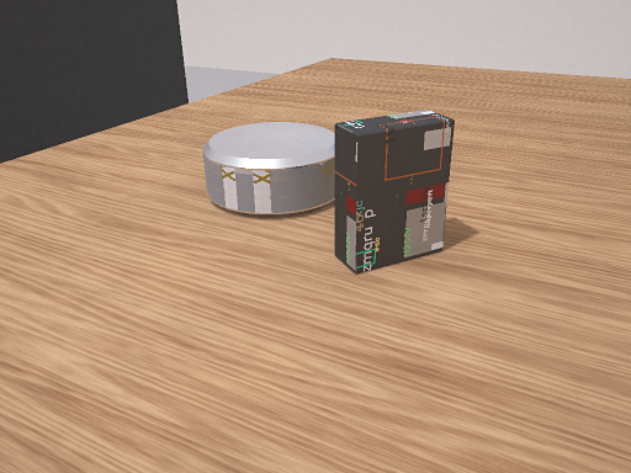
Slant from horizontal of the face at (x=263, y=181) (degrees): 90
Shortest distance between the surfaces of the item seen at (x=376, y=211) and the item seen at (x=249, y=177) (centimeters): 4.9
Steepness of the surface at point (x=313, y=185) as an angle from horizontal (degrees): 90
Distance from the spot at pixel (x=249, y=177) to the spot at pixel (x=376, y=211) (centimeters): 8.6
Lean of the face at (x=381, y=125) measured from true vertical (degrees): 88
